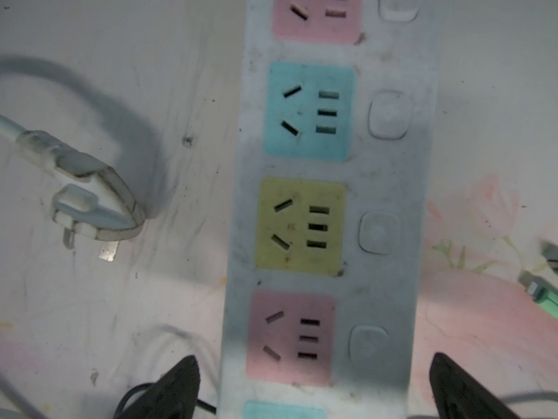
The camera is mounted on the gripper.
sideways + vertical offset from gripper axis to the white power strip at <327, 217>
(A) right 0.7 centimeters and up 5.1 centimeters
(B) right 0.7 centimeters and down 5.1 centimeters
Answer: A
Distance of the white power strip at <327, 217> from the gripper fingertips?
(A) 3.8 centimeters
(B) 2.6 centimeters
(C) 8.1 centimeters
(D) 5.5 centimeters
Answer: D
